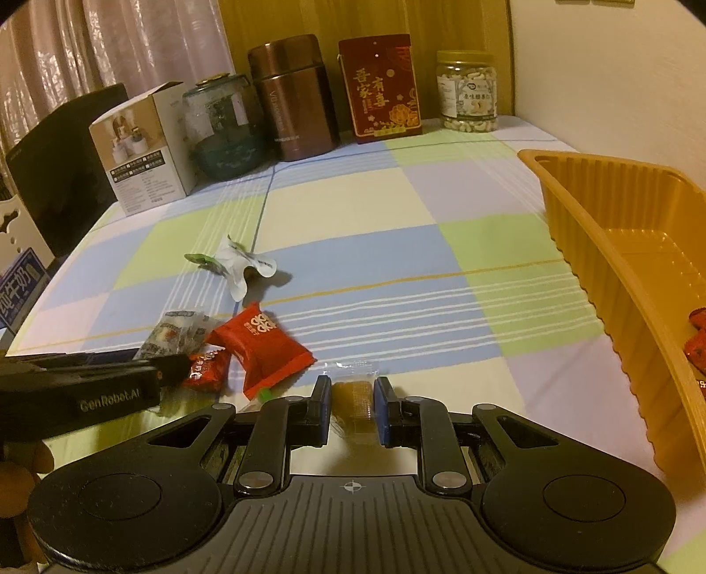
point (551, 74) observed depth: 14.3 inches.
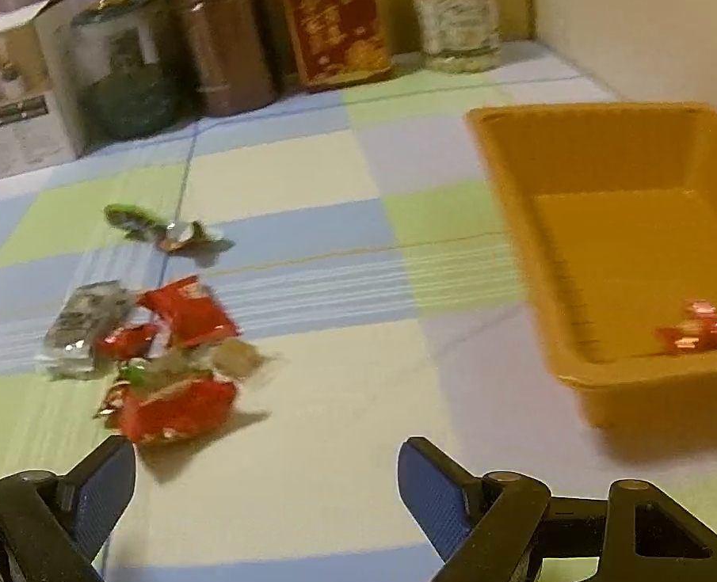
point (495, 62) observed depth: 26.3 inches.
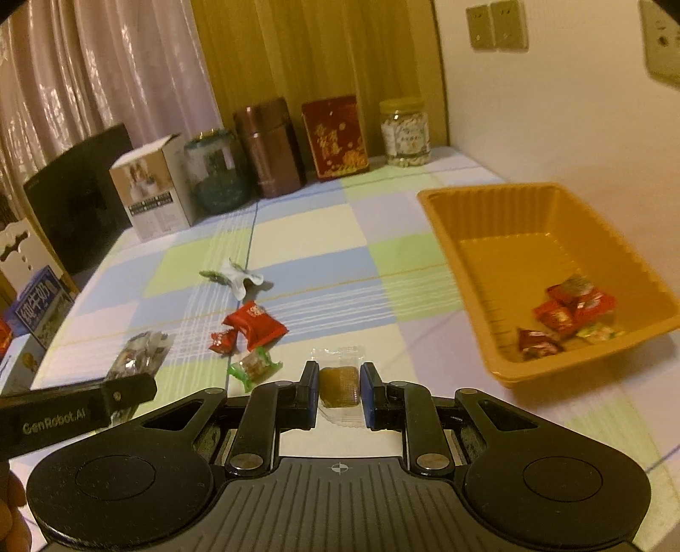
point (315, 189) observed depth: 23.5 inches.
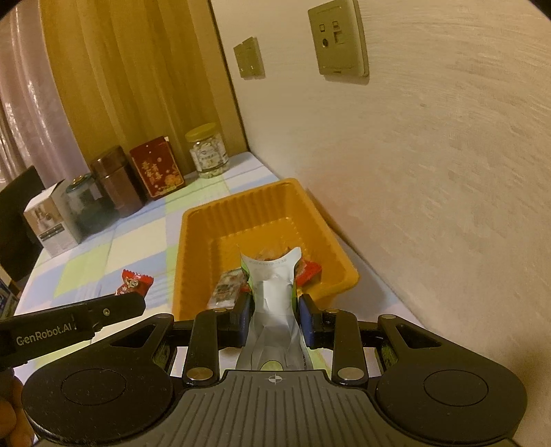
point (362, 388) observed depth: 2.0 inches.
